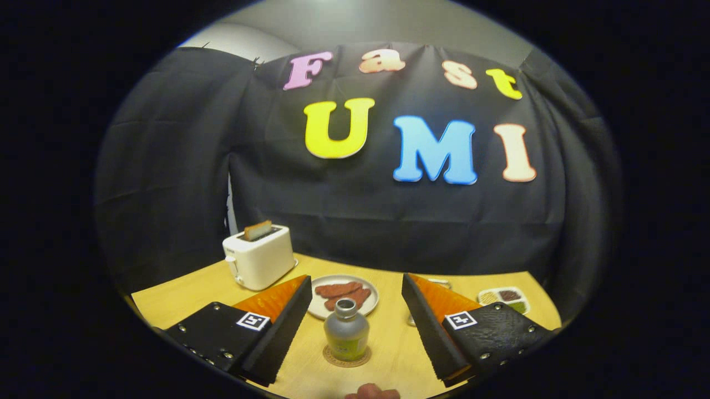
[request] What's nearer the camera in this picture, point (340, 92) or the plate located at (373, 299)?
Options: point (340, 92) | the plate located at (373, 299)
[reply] the plate located at (373, 299)
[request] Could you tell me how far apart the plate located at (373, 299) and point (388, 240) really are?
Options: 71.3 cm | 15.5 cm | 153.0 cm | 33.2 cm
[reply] 33.2 cm
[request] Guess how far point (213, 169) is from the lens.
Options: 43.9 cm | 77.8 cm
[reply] 77.8 cm
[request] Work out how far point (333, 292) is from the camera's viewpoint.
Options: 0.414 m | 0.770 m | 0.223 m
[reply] 0.414 m
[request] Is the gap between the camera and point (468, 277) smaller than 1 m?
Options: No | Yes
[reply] Yes
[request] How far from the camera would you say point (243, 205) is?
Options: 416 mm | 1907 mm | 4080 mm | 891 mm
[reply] 891 mm
